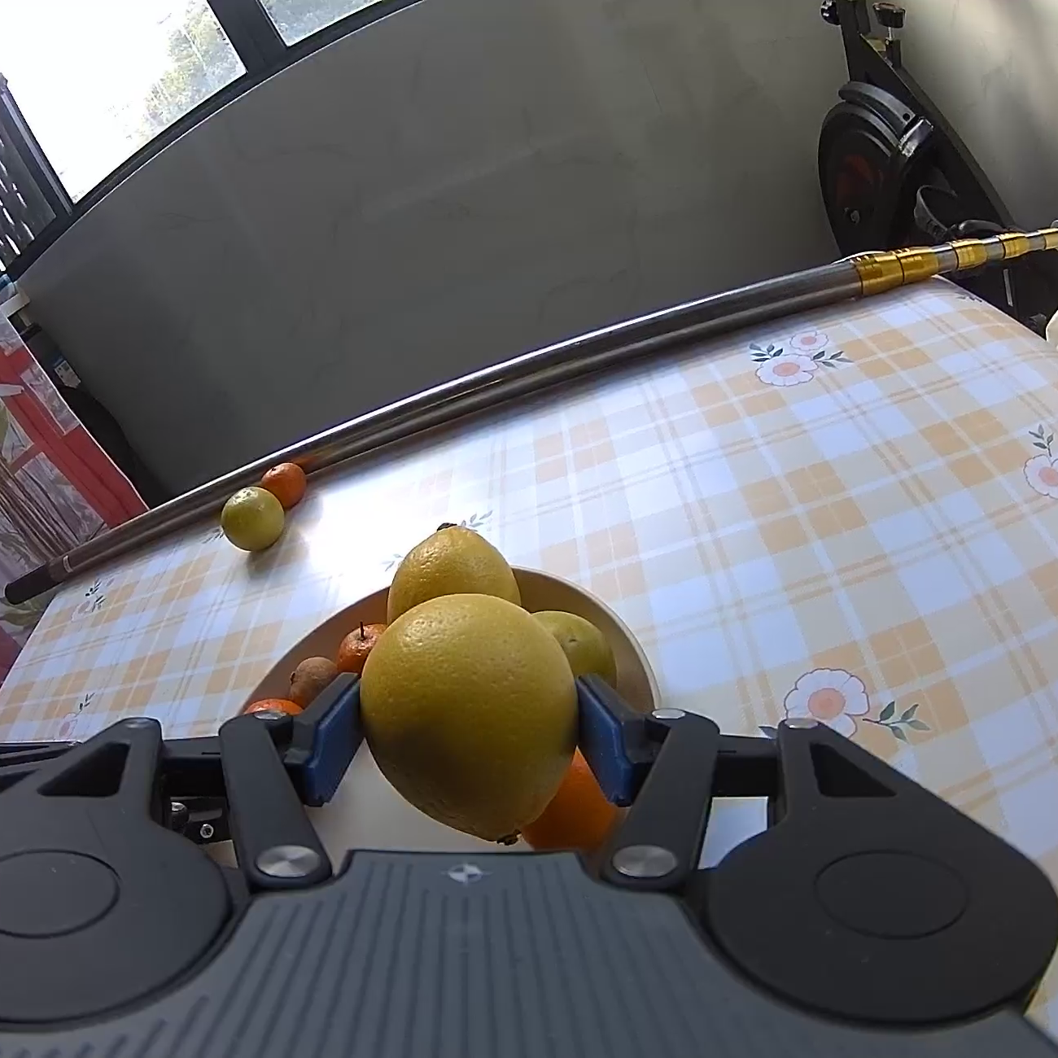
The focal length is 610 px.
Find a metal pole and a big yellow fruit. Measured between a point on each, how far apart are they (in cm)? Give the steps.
Metal pole: at (869, 273), depth: about 33.6 cm
Big yellow fruit: at (467, 688), depth: about 11.2 cm
Offset in the image plane: about 36.3 cm
Depth offset = 33.6 - 11.2 = 22.4 cm
Straight-line distance = sqrt(offset in the image plane^2 + depth offset^2) = sqrt(36.3^2 + 22.4^2) = 42.7 cm
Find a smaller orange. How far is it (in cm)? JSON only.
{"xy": [286, 479], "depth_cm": 45.7}
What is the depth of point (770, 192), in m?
1.112
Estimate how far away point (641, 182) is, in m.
1.147
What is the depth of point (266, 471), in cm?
49.4
